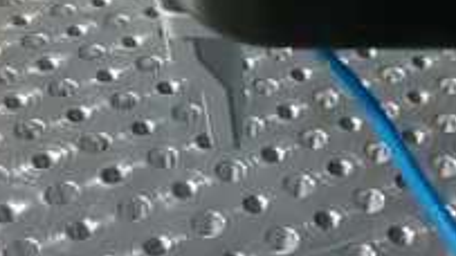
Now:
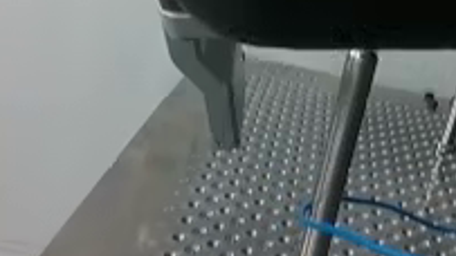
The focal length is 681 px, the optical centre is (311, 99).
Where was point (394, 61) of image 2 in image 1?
out of view
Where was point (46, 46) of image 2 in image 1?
out of view
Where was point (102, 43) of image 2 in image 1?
out of view
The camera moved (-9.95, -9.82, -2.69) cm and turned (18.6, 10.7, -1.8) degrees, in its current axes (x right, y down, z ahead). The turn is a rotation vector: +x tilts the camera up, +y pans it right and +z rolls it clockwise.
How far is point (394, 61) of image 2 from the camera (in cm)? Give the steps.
In image 1: out of view, so can't triangulate
Depth ≈ 118.4 cm
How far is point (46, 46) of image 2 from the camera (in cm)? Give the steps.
In image 1: out of view, so can't triangulate
Depth ≈ 123.7 cm
